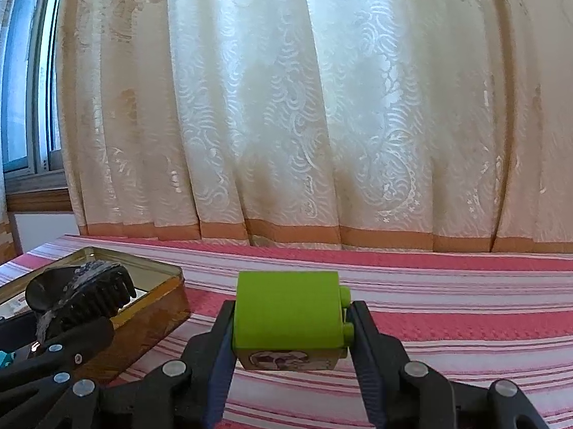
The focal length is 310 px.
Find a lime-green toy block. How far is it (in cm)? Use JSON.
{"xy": [290, 324], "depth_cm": 10.3}
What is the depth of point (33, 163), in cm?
71.7
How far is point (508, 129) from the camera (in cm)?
37.9
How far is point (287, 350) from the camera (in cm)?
9.9
